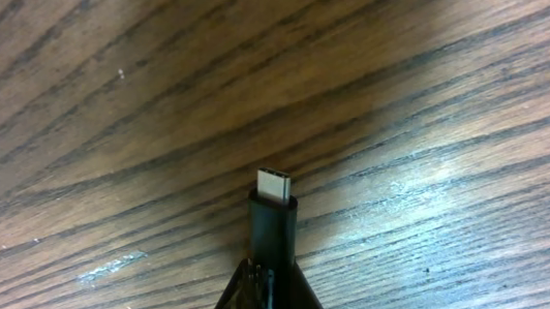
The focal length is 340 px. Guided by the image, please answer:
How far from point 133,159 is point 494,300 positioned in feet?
0.355

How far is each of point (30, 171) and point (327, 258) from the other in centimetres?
8.3

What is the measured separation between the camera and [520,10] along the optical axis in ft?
0.203

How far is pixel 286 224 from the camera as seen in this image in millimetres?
81

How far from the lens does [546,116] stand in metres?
0.071

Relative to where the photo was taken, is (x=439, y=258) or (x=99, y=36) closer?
(x=99, y=36)

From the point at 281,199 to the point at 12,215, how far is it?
0.078 m

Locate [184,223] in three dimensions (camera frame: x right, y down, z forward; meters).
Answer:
(-0.025, 0.019, 0.092)

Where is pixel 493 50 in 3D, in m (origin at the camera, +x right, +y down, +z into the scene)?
(0.043, -0.021, 0.065)

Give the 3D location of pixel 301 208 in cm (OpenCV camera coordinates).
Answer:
(0.7, 1.4, 8.6)

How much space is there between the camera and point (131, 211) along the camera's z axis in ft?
0.299

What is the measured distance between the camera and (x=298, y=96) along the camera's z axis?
0.238 ft

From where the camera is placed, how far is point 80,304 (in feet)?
0.367

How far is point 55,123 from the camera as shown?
0.080m

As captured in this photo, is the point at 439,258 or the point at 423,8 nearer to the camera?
the point at 423,8

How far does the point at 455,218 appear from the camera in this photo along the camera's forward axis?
8.4cm

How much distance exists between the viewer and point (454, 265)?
91mm

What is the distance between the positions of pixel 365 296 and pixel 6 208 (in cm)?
10.6

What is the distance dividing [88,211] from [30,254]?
0.030 metres

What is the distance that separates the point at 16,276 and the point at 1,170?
42mm

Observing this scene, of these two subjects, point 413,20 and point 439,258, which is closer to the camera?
point 413,20
